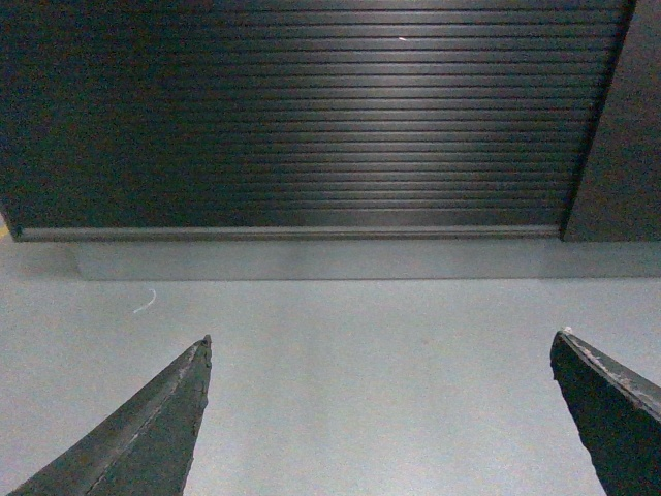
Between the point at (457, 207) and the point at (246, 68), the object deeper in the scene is the point at (457, 207).
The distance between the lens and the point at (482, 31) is 80.2cm.
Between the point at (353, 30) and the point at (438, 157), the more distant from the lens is the point at (438, 157).
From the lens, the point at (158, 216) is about 96.9cm away.
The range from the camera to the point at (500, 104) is 86.7cm.
